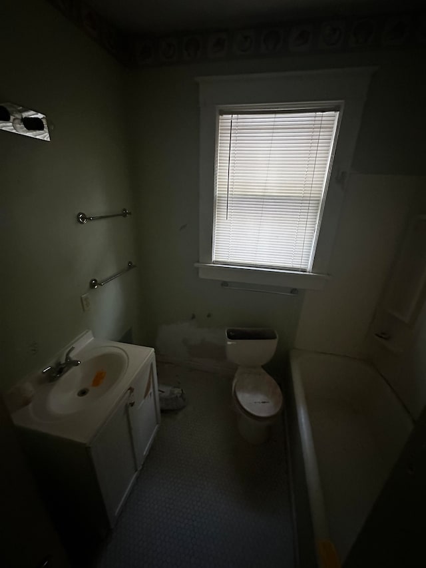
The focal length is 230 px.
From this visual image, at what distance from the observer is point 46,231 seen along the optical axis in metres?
1.12

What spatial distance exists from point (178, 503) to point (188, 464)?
0.21 m

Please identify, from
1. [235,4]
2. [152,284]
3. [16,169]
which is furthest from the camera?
[152,284]

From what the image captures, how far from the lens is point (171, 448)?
159 cm

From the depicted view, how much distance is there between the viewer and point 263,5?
1.20 meters

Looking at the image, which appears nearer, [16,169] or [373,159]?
[16,169]

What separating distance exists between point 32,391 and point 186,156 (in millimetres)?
1663

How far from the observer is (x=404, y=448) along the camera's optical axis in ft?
1.44

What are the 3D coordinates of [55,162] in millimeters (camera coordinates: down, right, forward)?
(-600, -779, 1128)

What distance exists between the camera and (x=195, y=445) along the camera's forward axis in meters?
1.62

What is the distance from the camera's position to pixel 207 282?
6.38 ft

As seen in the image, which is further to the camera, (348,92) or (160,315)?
(160,315)

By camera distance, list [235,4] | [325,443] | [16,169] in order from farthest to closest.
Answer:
[325,443] > [235,4] > [16,169]

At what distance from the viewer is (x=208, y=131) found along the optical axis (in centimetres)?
152

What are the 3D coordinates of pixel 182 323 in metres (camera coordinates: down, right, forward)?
(0.38, -0.29, 2.14)

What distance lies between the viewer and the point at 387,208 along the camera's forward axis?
148 cm

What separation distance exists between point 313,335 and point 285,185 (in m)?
1.21

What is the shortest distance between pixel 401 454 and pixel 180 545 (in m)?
1.35

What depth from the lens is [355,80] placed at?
4.22 feet

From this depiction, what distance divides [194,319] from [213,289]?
1.17 feet

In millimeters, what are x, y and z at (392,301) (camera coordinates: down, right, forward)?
(127, 1265, 1607)

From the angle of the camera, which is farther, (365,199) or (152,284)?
(152,284)

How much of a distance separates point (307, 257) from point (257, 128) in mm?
941
